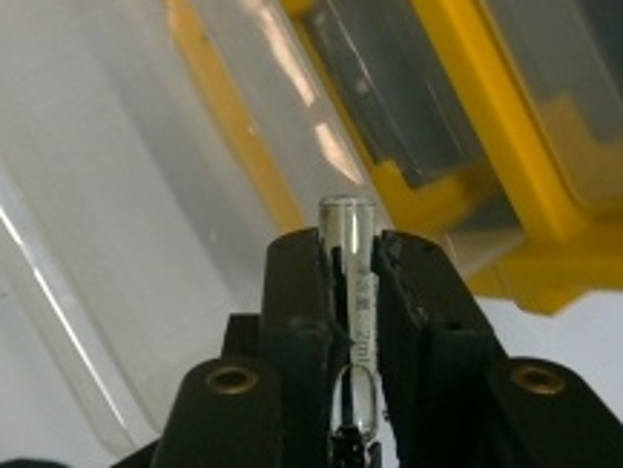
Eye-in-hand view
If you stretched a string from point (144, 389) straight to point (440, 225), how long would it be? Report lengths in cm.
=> 17.7 centimetres.
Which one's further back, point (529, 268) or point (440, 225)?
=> Point (440, 225).
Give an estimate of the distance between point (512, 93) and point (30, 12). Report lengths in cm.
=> 26.4 centimetres.
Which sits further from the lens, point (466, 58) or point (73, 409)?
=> Point (73, 409).
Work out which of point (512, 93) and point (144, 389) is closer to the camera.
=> Point (512, 93).
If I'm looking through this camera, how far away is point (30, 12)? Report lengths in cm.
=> 31.0 centimetres.
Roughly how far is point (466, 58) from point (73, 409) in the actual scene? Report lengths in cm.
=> 26.0 centimetres.
